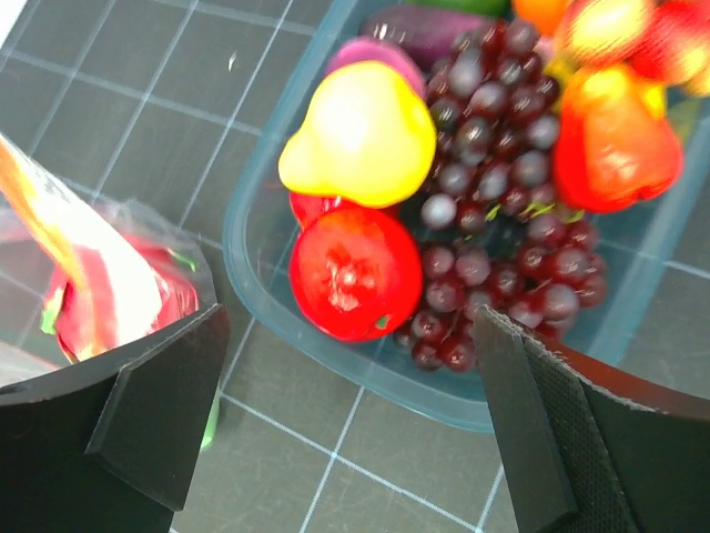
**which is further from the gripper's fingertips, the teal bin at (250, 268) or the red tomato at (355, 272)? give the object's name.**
teal bin

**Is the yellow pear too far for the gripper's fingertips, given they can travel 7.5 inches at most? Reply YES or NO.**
NO

